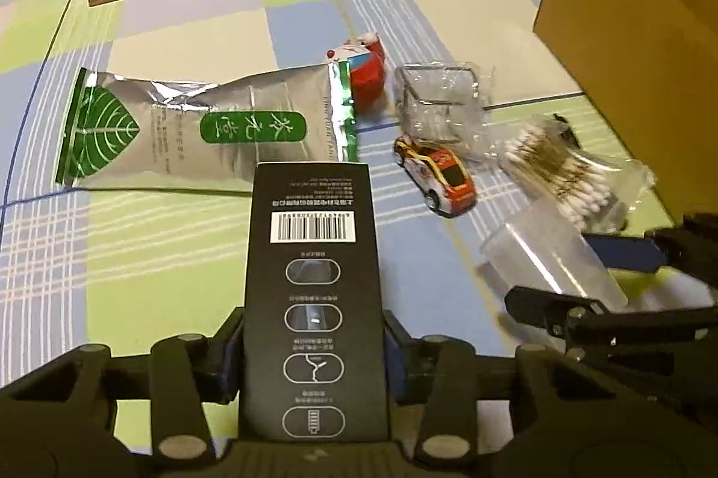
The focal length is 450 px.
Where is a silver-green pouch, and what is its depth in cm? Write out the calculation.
Pixel: (131, 133)
Endpoints: (203, 83), (206, 189)
Size in the image = √((206 - 203)² + (189 - 83)²) = 106 px
Physical size ≈ 6.6 cm
Distance = focal length · physical size / size in the image = 450 · 6.6 / 106 = 28.0 cm
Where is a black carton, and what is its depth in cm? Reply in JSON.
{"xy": [315, 381], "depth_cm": 11.8}
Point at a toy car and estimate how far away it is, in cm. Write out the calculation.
Pixel: (442, 177)
Endpoints: (415, 142), (464, 211)
Size in the image = √((464 - 415)² + (211 - 142)²) = 85 px
Physical size ≈ 5.2 cm
Distance = focal length · physical size / size in the image = 450 · 5.2 / 85 = 27.5 cm
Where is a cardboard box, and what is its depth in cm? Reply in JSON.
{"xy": [683, 96], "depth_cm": 22.0}
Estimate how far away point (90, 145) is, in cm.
26.3
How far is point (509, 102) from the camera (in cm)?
32.1
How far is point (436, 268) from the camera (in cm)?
24.3
